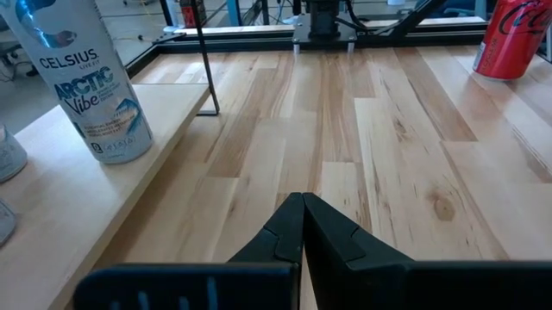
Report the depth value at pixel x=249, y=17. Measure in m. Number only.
2.044
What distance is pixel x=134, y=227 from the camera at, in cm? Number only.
25.9
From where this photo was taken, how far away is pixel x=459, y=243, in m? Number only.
0.223
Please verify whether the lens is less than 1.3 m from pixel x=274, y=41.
Yes.
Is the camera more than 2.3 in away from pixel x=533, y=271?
No.
